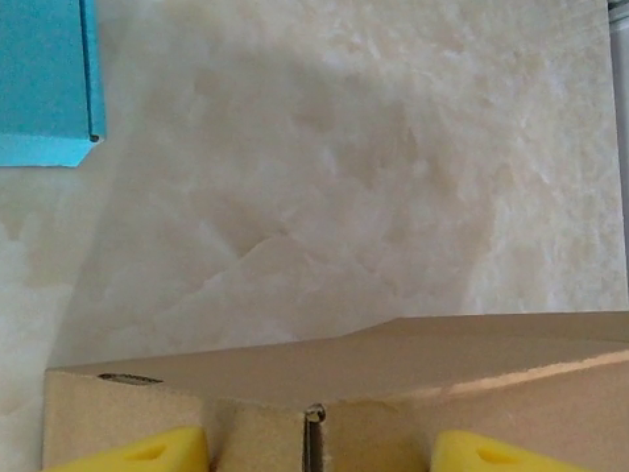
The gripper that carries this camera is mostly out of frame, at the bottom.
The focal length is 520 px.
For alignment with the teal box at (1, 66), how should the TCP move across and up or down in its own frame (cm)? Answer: left by 9.8 / up by 5.8
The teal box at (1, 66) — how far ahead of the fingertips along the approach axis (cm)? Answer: 9.9
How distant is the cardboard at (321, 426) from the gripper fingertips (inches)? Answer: 0.6
